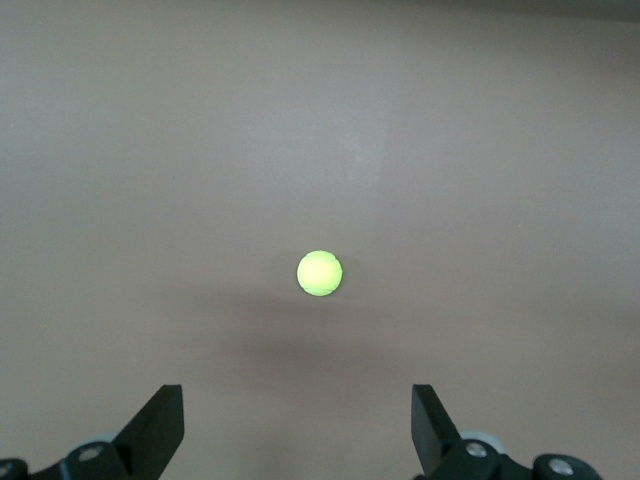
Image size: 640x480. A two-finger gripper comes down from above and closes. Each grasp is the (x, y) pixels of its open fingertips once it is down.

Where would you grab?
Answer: [[292, 266], [347, 276]]

